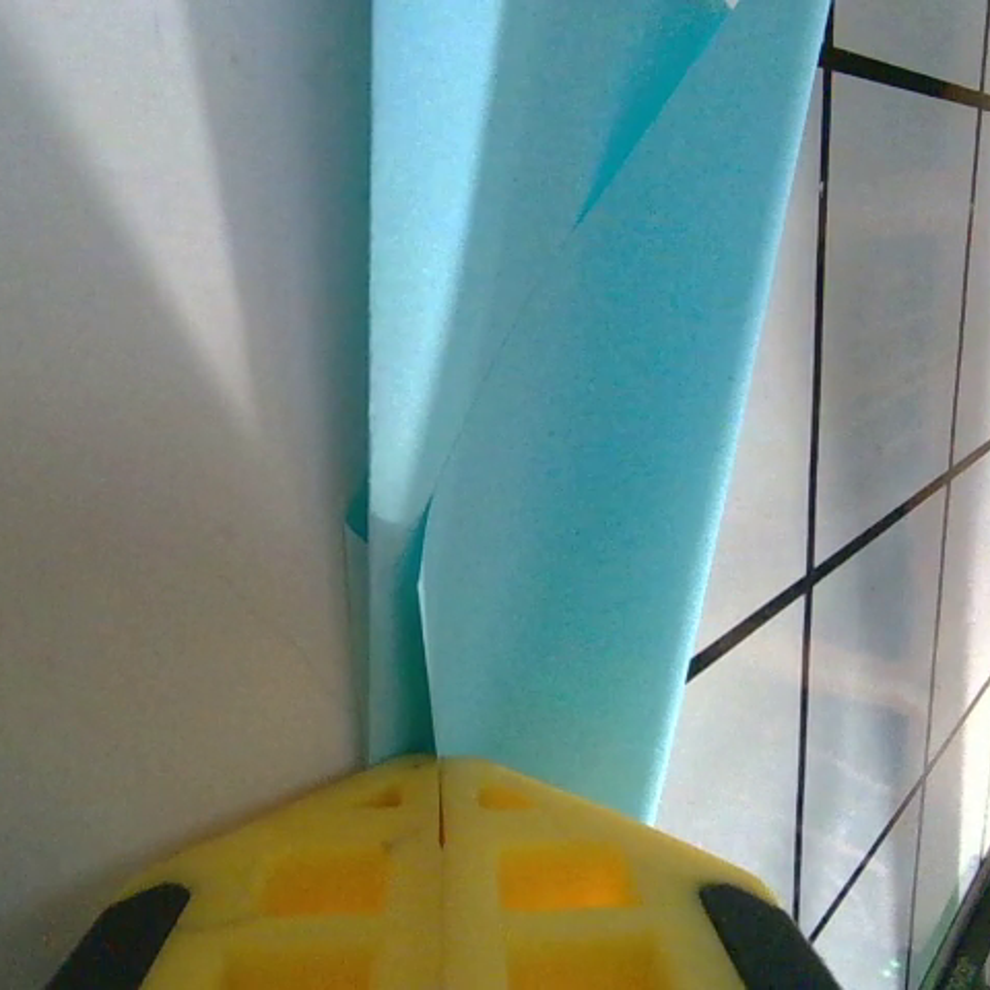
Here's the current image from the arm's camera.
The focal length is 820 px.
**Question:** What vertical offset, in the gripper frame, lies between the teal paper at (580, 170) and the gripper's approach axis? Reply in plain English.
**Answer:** The teal paper at (580, 170) is 6.5 cm up.

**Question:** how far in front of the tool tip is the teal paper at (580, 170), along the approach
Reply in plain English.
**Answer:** Close to 2.8 cm.

